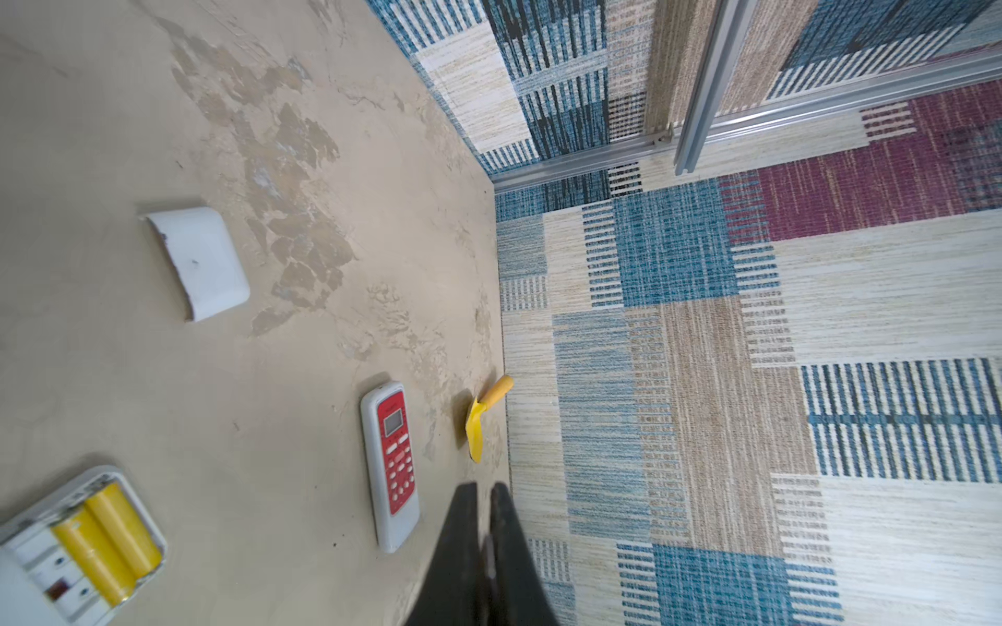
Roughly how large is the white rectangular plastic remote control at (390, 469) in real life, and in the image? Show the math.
Actual size ≈ 13.8 cm
Endpoints: (380, 386), (401, 545)
Apparent size = √((401 - 380)² + (545 - 386)²) = 160 px
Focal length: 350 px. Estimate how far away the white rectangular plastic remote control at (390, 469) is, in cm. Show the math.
Depth = focal length · actual size / apparent size = 350 · 13.8 / 160 = 30.2 cm
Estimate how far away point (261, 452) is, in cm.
22.0
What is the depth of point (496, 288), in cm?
71.7
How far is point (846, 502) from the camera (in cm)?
53.4
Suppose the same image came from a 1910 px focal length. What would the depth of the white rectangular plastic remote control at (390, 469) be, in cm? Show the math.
Depth = focal length · actual size / apparent size = 1910 · 13.8 / 160 = 164.7 cm
